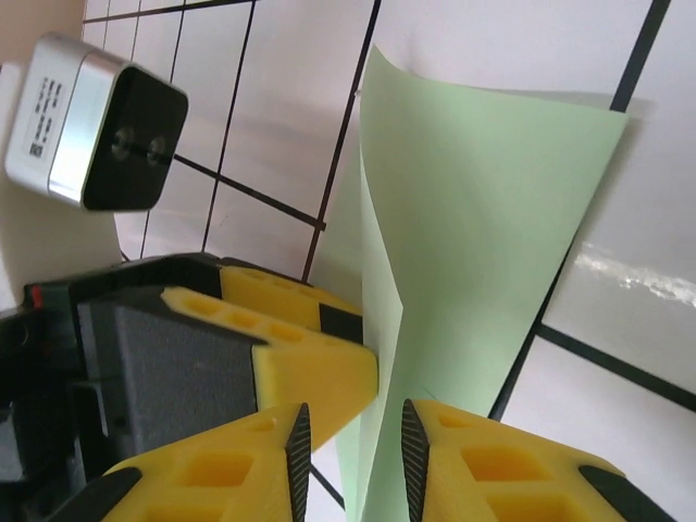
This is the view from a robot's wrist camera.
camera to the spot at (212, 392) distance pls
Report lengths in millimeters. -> 102 millimetres
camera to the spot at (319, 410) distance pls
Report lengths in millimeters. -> 111 millimetres
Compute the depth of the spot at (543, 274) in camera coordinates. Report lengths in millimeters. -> 120 millimetres
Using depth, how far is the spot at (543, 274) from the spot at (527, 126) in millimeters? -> 43 millimetres
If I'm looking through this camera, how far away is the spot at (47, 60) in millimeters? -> 108 millimetres
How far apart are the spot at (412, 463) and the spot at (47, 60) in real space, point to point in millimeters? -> 130 millimetres
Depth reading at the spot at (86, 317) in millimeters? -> 107 millimetres
